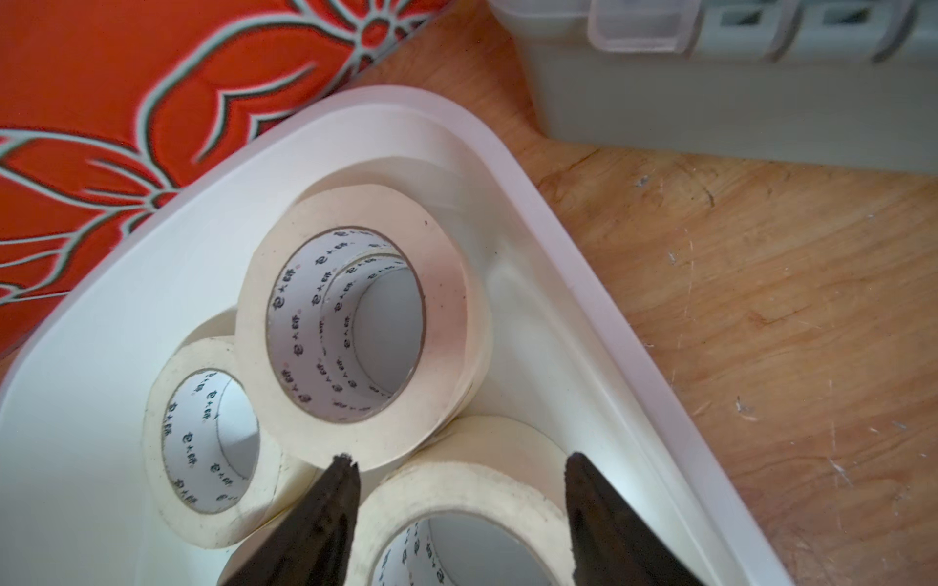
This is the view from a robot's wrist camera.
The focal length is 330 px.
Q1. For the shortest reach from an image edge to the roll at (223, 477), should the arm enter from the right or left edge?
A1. Left.

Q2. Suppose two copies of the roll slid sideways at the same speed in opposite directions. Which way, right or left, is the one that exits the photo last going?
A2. Right.

